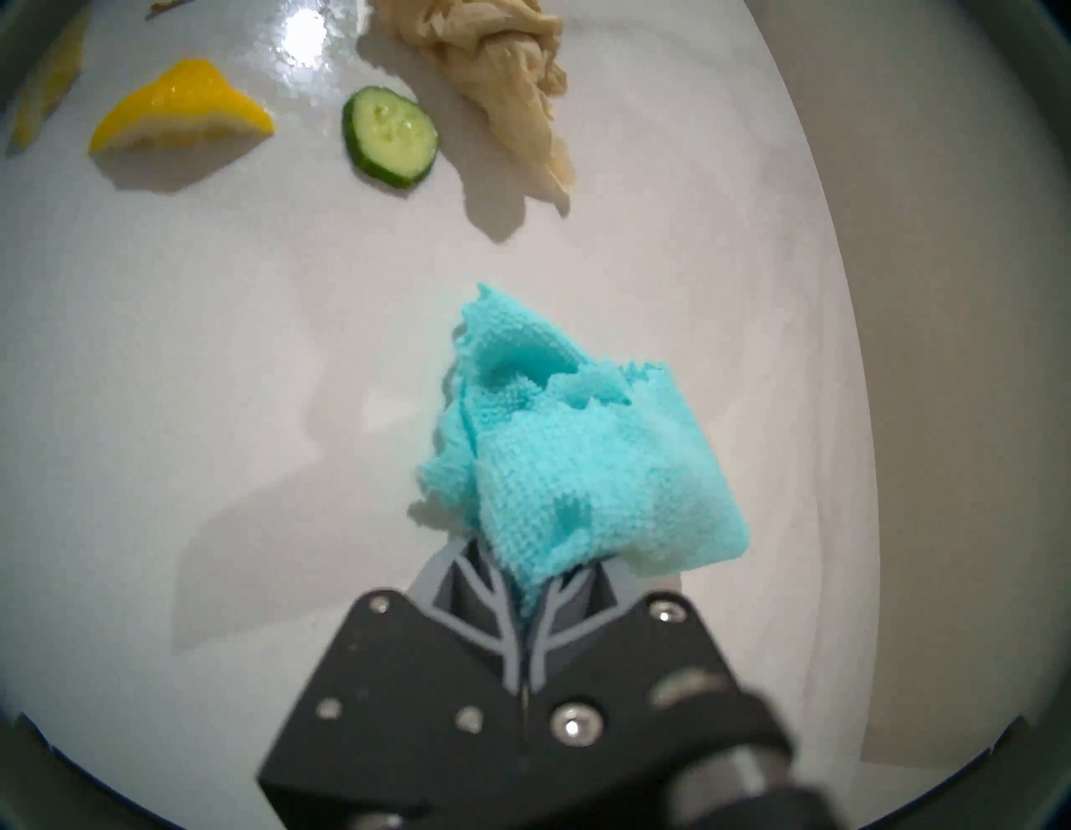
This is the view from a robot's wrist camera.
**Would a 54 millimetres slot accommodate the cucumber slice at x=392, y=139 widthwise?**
yep

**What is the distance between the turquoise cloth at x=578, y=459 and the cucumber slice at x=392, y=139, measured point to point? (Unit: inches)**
3.9 inches

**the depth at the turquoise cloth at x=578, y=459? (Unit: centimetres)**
8.9 centimetres

